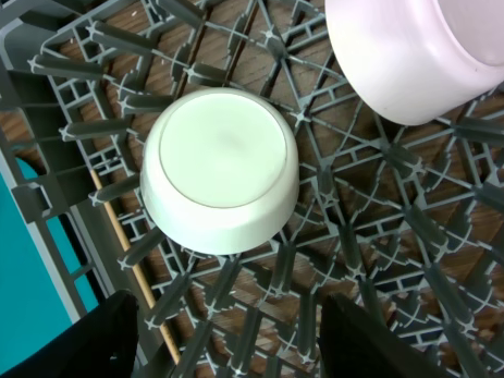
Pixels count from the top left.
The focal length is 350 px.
What's the white bowl located at [220, 170]'s width in mm? Answer in JSON.
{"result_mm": 99}
For this photo, is the white bowl located at [220, 170] or the dish rack closer to the camera? Answer in JSON.
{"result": "white bowl"}
